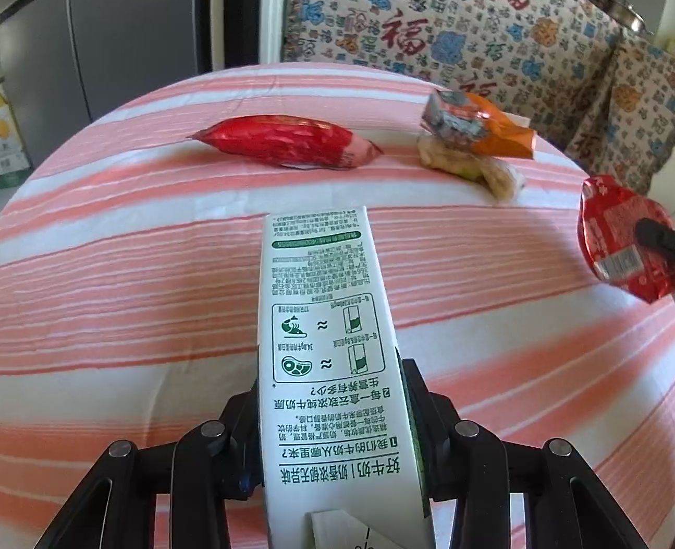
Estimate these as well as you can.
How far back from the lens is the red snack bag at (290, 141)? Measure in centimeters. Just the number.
18.1
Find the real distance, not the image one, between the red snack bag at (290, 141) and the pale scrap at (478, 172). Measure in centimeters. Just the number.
13.4
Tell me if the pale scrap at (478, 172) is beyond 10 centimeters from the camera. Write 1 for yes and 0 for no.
1
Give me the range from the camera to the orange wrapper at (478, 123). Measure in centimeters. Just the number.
17.7
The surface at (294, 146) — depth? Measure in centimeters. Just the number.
18.4
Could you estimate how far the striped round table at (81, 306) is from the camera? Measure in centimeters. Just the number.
11.5
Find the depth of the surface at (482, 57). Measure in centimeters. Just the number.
59.9
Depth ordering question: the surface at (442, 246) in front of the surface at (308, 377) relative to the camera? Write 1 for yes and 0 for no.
0
